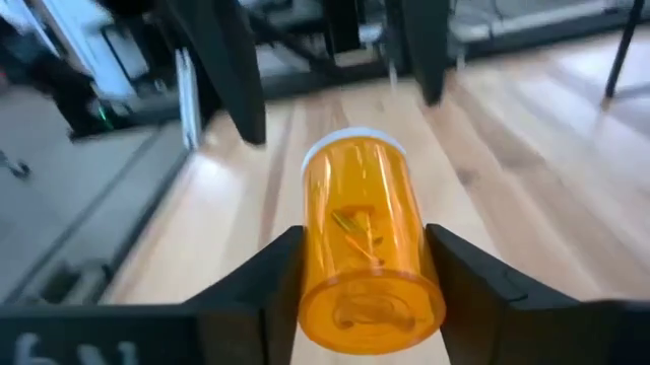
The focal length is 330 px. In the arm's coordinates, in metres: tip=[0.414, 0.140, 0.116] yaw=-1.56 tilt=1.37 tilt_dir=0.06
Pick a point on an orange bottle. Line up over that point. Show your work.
Orange bottle: at (371, 310)
Going straight down, the gripper lands at: (360, 239)
Gap right in the picture ~ 0.002 m
Gap up in the picture ~ -0.030 m
Picture right, in the arm's axes = (cos(yaw), sin(yaw)) = (cos(-1.56), sin(-1.56)) = (0.011, -1.000)
Picture up, in the arm's axes = (-sin(yaw), cos(yaw)) = (1.000, 0.011)
Move = gap right * picture right + gap up * picture up = 0.002 * (0.011, -1.000) + (-0.030) * (1.000, 0.011) = (-0.030, -0.002) m
New position = tip + move = (0.414, 0.140) + (-0.030, -0.002) = (0.384, 0.138) m
Length of the move = sqrt((-0.030)**2 + (-0.002)**2) = 0.030 m
Lined up before the move (within 0.02 m)? 0.030 >= 0.02, so no
